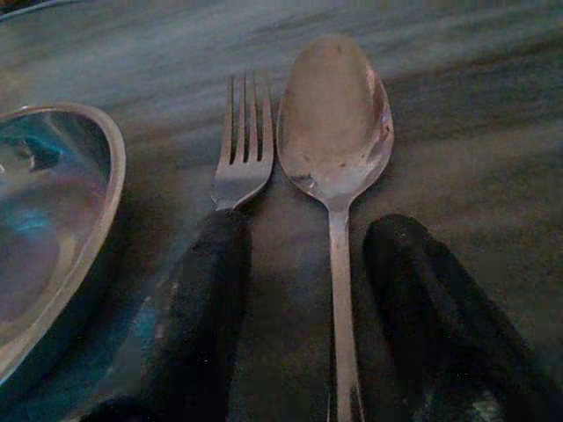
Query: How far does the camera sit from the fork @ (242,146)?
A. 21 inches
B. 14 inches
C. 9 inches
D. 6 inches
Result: D.
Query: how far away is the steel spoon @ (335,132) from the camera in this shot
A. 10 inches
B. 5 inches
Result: B.
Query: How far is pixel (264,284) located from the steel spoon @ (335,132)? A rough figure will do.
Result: 2 inches
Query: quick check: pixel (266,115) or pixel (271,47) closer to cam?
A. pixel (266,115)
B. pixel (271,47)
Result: A.
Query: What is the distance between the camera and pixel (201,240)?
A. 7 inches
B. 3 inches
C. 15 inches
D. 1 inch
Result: B.
